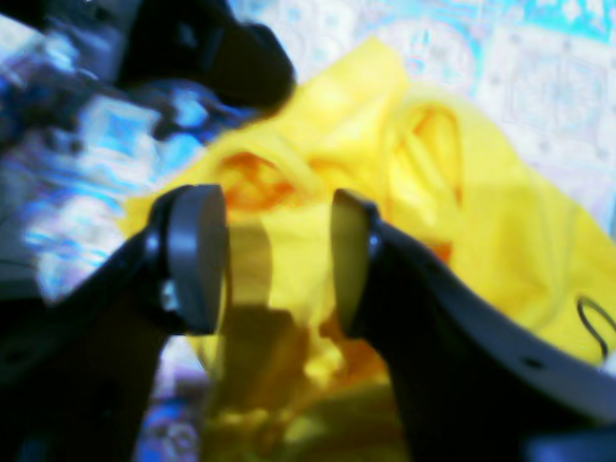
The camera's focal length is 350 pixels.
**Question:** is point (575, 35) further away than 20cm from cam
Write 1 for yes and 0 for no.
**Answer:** 1

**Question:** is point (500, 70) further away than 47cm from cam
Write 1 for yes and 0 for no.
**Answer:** 0

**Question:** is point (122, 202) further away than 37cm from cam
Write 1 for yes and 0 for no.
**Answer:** 0

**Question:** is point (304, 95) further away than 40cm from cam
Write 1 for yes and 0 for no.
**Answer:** 0

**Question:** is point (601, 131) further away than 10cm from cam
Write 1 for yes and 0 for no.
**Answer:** 1

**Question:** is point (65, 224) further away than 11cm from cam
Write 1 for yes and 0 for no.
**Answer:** 1

